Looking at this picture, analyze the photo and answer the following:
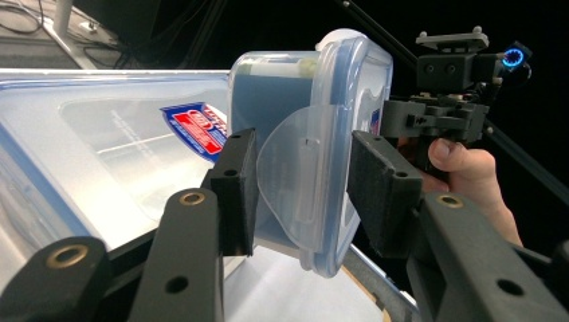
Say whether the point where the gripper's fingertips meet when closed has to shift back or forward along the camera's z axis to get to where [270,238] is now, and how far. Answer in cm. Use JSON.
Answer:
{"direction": "forward", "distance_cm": 4.1}

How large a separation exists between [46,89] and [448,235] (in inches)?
7.22

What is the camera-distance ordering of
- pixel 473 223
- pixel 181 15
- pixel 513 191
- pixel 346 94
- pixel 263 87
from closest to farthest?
pixel 473 223
pixel 346 94
pixel 263 87
pixel 513 191
pixel 181 15

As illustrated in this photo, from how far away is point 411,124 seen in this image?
194mm

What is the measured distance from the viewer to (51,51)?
146.6 centimetres

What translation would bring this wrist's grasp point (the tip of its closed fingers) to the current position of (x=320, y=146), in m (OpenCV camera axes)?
(0.004, -0.007, 0.001)

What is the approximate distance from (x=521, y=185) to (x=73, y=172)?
139.8cm

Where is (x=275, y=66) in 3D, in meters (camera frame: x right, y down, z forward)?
(-0.004, -0.041, 0.126)

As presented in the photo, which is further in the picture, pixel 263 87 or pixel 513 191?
pixel 513 191

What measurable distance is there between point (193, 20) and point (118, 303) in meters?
1.63

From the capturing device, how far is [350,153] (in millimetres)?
112

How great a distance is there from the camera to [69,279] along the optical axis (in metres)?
0.05

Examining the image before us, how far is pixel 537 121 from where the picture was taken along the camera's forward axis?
1027mm

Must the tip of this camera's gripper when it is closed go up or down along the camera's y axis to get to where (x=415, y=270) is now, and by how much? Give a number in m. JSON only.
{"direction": "down", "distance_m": 0.027}

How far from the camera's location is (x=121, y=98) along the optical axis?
0.17 m

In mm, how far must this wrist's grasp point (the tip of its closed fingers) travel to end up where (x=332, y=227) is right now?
29

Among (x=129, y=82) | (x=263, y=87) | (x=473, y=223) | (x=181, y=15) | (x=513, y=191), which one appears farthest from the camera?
(x=181, y=15)

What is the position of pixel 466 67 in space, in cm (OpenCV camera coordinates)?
(14.6, -7.5, 23.2)

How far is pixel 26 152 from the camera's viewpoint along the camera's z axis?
0.381 ft

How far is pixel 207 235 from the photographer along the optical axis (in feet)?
0.20

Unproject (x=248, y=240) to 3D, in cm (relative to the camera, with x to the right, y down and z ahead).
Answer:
(-1.1, 2.3, 8.6)

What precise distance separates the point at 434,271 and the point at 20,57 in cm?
183.9

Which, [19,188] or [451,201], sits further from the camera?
[19,188]

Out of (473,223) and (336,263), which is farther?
(336,263)

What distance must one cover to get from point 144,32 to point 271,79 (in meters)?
1.78

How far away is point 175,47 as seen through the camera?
1.55 m
